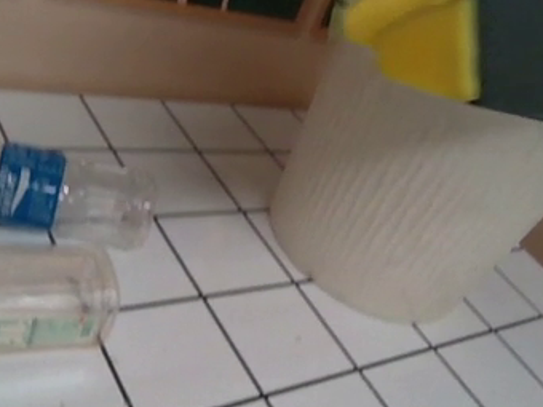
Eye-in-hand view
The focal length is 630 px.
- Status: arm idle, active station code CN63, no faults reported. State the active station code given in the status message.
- Station code CN63
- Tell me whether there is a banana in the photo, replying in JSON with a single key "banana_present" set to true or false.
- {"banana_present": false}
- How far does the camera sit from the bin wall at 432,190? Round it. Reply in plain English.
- From where the picture was taken, the bin wall at 432,190 is about 50 centimeters away.
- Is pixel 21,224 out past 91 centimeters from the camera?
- no
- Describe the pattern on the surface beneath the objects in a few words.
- White square tiles with dark grid lines
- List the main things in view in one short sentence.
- Two clear bottles lie on a white tiled surface near a whitish ribbed bin, with something yellow and something dark at the top right.
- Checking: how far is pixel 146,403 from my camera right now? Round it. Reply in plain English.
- The camera sees pixel 146,403 at a depth of 41 centimeters.
